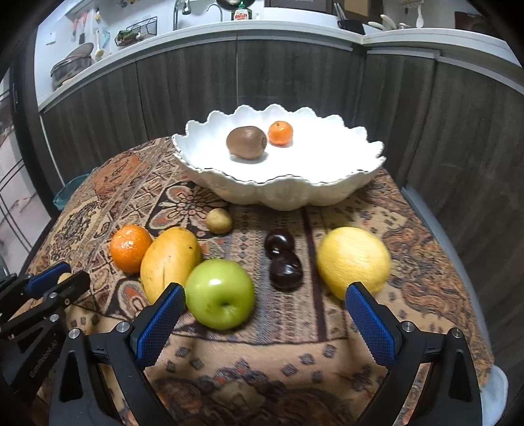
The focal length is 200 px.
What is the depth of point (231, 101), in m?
0.621
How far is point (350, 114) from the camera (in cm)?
63.5
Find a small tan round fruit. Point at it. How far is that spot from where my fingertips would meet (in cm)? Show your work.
Where the fingertips would meet: pixel (266, 281), depth ≈ 12.9 cm
Small tan round fruit: pixel (218, 220), depth ≈ 19.1 cm
Forward = object depth - fingertip depth = 19.1 - 12.9 = 6.2 cm
Right of the fingertips ≈ -4.6 cm
Down from the fingertips ≈ -4.2 cm
Straight-line distance = sqrt(forward^2 + right^2 + down^2) = sqrt(6.2^2 + (-4.6)^2 + (-4.2)^2) = 8.8 cm
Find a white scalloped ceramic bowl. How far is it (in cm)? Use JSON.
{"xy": [285, 193], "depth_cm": 16.4}
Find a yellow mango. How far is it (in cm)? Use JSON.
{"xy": [168, 262], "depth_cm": 13.8}
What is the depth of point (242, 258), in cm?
18.3
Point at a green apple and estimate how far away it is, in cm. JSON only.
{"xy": [219, 293], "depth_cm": 11.3}
